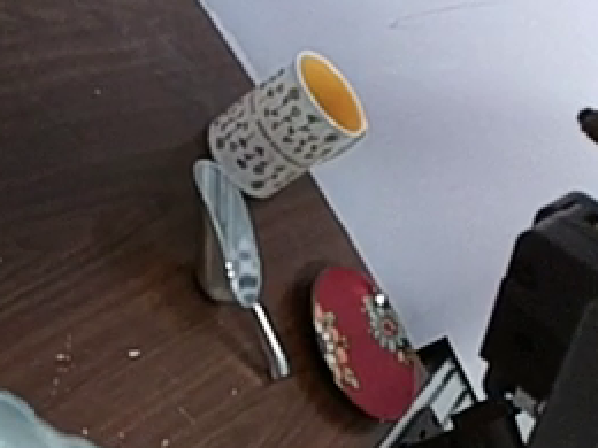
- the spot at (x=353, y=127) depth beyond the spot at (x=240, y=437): 142mm
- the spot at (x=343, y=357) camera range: 690mm
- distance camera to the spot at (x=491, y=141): 796mm
